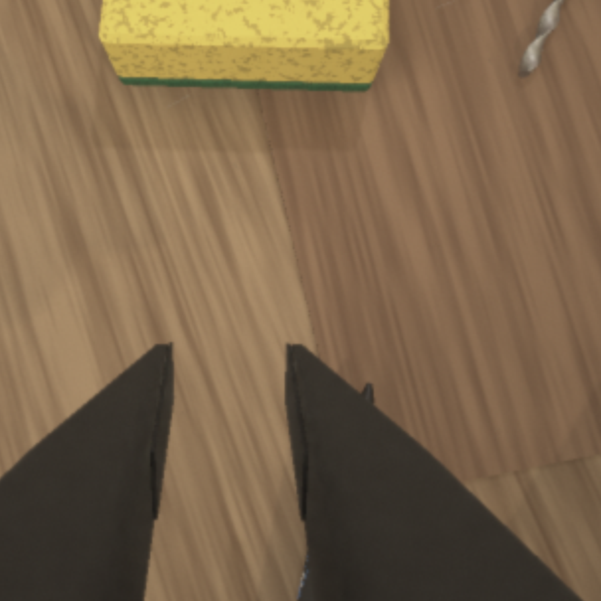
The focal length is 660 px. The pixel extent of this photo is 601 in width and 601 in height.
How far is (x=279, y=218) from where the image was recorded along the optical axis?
0.707 ft

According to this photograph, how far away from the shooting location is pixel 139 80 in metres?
0.210

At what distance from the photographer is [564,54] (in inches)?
8.87

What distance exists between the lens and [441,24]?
0.734ft

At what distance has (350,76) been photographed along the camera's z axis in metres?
0.206

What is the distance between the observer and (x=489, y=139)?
8.68 inches

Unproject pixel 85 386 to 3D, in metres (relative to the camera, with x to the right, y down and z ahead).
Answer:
(-0.067, 0.027, 0.206)

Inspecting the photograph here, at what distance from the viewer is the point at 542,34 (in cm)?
21.9

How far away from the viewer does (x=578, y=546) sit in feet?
0.695

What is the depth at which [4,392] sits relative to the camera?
20.4 cm
